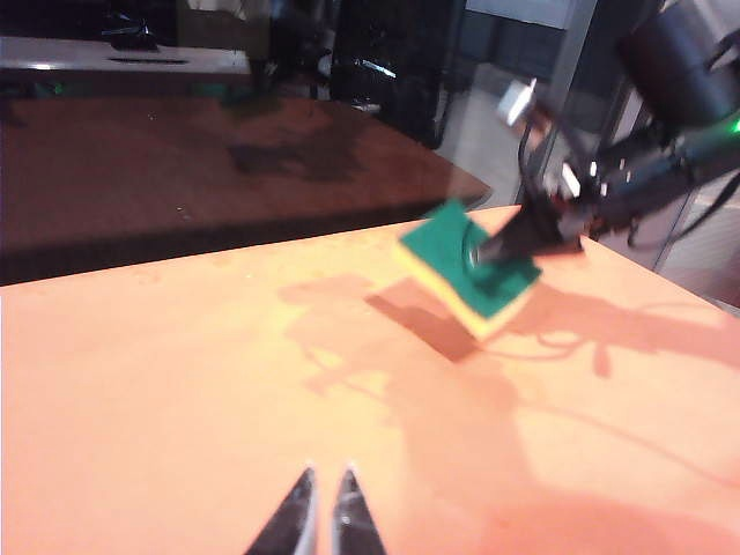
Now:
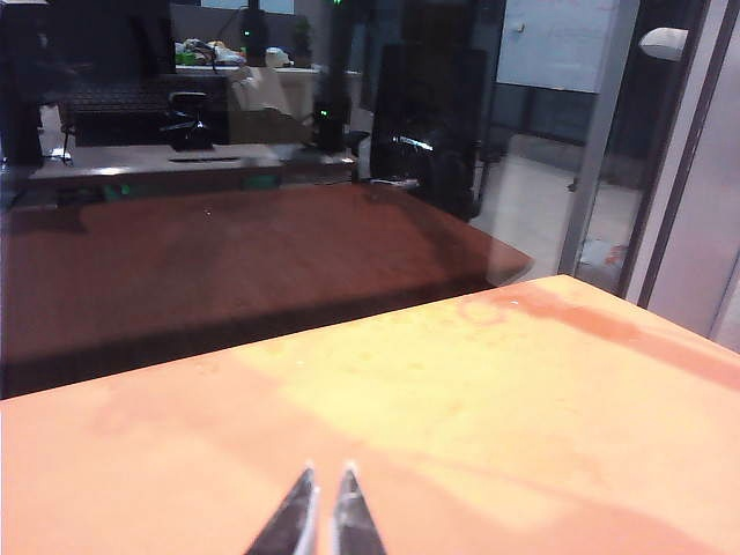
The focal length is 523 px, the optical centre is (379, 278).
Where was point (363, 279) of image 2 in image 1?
[318, 198]
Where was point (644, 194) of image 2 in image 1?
[603, 137]
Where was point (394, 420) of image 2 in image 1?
[345, 336]
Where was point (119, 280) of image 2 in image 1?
[50, 181]
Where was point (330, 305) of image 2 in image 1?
[282, 223]
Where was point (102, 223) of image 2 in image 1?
[31, 121]
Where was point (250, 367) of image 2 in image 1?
[195, 278]
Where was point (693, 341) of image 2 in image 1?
[638, 276]
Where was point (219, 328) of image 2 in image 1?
[161, 238]
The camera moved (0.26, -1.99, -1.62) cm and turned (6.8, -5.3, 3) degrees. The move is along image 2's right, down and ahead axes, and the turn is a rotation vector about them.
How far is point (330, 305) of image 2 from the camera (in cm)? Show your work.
Same point in image 1: (282, 223)
Lens distortion: small
Without the rotation = (282, 223) rotated by (-6.8, 5.3, -3) degrees = (331, 289)
Shift in y = 289 − 305 = -16 px
Pixels from centre = 289 − 278 = 11 px
Depth = (focal length × move down − pixels from centre × move ahead) / shift = (523 × (-1.99) − 11 × (-1.62)) / (-16) = (-1040.77 − (-17.82)) / (-16) = -1022.95 / (-16) = 63.9 cm
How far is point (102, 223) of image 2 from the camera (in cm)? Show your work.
Same point in image 1: (31, 121)
Lens distortion: small
Without the rotation = (31, 121) rotated by (-6.8, 5.3, -3) degrees = (99, 209)
Shift in y = 209 − 223 = -14 px
Pixels from centre = 209 − 278 = -69 px
Depth = (focal length × move down − pixels from centre × move ahead) / shift = (523 × (-1.99) − (-69) × (-1.62)) / (-14) = (-1040.77 − 111.78) / (-14) = -1152.55 / (-14) = 82.3 cm
